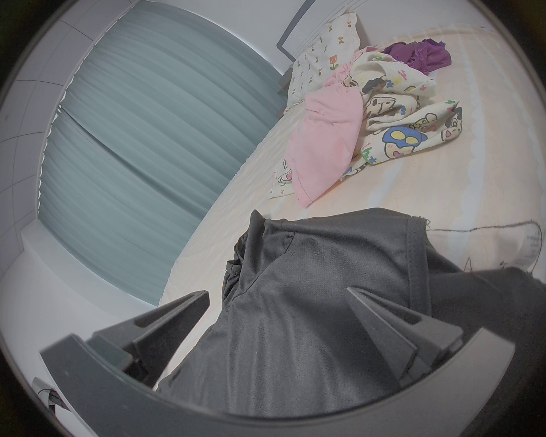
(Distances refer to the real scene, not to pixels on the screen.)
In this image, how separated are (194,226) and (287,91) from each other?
1607 mm

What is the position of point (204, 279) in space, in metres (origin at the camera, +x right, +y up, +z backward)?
(-0.173, -0.155, -0.339)

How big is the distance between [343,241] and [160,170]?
5.136 ft

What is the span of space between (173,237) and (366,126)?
176.0 cm

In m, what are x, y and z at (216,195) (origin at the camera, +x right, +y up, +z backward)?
(-0.545, 0.224, -1.380)

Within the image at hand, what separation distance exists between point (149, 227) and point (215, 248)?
57.18 inches

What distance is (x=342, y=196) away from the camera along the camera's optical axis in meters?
0.15

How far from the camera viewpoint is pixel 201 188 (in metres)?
1.31

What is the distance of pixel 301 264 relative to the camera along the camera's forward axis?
0.434 feet

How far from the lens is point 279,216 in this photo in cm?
23.5

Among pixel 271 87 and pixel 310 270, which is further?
pixel 271 87

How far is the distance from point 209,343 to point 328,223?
22.3 centimetres

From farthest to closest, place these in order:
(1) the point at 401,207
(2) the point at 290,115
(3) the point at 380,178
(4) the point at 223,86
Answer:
(4) the point at 223,86
(2) the point at 290,115
(3) the point at 380,178
(1) the point at 401,207

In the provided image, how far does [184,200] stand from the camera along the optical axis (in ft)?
4.26

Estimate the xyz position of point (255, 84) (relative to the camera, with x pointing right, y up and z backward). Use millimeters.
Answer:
(-159, 1263, -1086)

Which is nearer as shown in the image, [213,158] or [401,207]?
[401,207]

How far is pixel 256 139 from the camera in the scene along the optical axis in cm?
129.6

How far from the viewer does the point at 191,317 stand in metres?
0.07

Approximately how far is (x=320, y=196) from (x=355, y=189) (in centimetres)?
4.9

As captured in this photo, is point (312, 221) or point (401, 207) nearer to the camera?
point (401, 207)

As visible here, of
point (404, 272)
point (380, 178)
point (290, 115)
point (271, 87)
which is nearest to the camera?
point (404, 272)

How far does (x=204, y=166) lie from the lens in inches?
48.99

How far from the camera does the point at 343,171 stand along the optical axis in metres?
0.15
